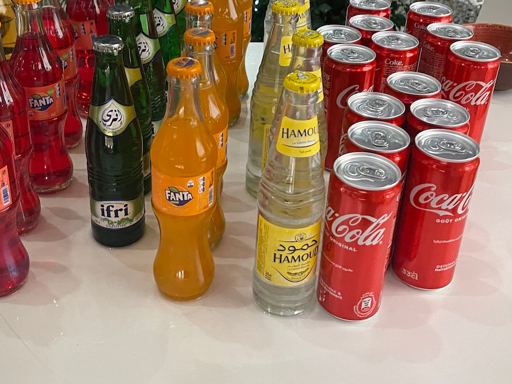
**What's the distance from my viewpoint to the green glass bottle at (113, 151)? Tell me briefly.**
820 mm.

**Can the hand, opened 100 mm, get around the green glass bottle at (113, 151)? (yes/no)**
Yes

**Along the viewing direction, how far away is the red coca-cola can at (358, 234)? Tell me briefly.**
Maybe 714 mm.

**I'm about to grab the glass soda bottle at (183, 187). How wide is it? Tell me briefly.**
52 mm

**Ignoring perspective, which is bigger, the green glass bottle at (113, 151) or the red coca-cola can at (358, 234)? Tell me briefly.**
In real life, the green glass bottle.

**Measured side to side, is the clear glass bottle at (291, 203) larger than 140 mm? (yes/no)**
No

